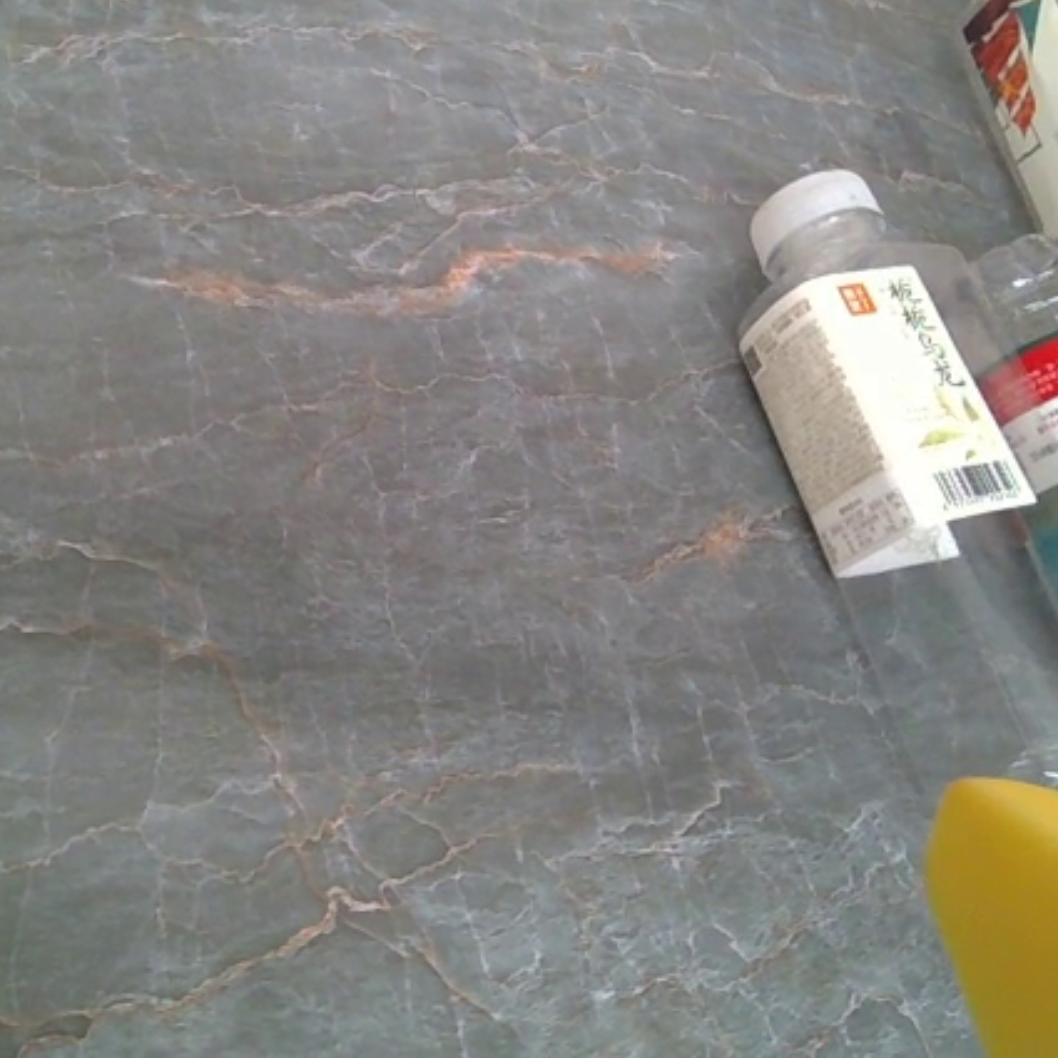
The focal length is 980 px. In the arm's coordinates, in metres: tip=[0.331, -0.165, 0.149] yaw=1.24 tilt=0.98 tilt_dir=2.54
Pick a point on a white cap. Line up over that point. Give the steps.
White cap: pixel (825, 192)
Where the gripper would land: (219, 903)
Error right in the picture: about 0.168 m
Error up in the picture: about 0.210 m
Picture right, in the arm's axes = (cos(yaw), sin(yaw)) = (cos(1.24), sin(1.24)) = (0.325, 0.946)
Picture up, in the arm's axes = (-sin(yaw), cos(yaw)) = (-0.946, 0.325)
Move = error right * picture right + error up * picture up = 0.168 * (0.325, 0.946) + 0.210 * (-0.946, 0.325) = (-0.144, 0.227) m
Goal = tip + move = (0.331, -0.165) + (-0.144, 0.227) = (0.187, 0.062) m
Length of the move = sqrt((-0.144)^2 + 0.227^2) = 0.269 m
Lined up before moving (within 0.02 m)? 0.269 >= 0.02, so no
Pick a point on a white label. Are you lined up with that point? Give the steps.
White label: pixel (884, 429)
Where the gripper would land: (219, 903)
Error right in the picture: about 0.165 m
Error up in the picture: about 0.120 m
Picture right, in the arm's axes = (cos(yaw), sin(yaw)) = (cos(1.24), sin(1.24)) = (0.325, 0.946)
Picture up, in the arm's axes = (-sin(yaw), cos(yaw)) = (-0.946, 0.325)
Move = error right * picture right + error up * picture up = 0.165 * (0.325, 0.946) + 0.120 * (-0.946, 0.325) = (-0.060, 0.195) m
Goal = tip + move = (0.331, -0.165) + (-0.060, 0.195) = (0.271, 0.030) m
Length of the move = sqrt((-0.060)^2 + 0.195^2) = 0.204 m
Lined up (within 0.02 m)? 0.204 >= 0.02, so no
